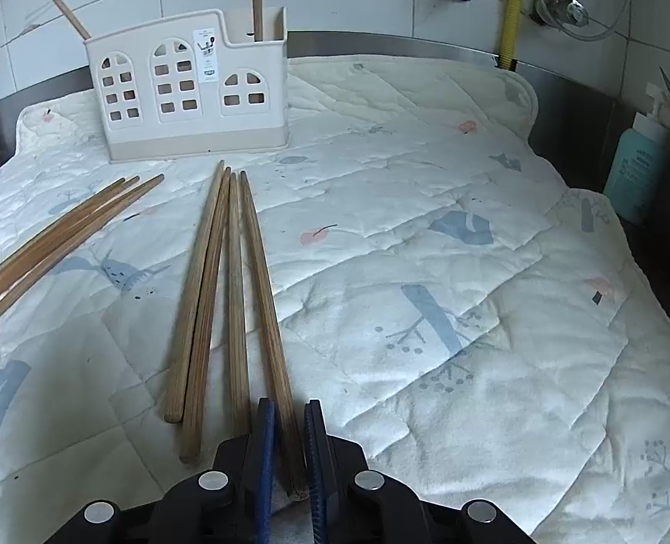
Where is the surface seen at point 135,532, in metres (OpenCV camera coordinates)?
(-0.039, 0.051, 0.051)

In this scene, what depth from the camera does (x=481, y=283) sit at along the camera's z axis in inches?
7.31

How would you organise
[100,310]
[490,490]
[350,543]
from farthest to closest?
1. [100,310]
2. [490,490]
3. [350,543]

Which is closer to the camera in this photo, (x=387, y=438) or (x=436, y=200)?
(x=387, y=438)

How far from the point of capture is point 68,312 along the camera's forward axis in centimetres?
15.7

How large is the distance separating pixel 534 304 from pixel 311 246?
0.126 meters

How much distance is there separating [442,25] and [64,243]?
48.0 centimetres

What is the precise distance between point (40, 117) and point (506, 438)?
2.296 feet

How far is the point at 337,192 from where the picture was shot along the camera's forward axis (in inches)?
10.36

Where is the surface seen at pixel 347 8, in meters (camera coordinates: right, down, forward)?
(0.029, -0.339, 0.384)

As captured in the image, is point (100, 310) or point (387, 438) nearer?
point (387, 438)

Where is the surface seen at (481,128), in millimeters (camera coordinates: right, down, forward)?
(191, -188, 426)

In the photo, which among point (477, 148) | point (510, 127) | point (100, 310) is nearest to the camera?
point (100, 310)

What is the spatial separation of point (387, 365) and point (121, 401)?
0.108 meters

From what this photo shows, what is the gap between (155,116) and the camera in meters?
0.303

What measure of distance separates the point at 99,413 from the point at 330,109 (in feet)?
1.398

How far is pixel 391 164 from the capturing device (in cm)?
31.2

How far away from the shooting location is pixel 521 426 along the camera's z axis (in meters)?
0.120

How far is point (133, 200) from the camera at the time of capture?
25.2 cm

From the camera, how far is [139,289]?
172 millimetres

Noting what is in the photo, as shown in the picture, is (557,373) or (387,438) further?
(557,373)

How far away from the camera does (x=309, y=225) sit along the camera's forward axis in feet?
0.732

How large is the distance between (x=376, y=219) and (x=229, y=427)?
15.9 centimetres
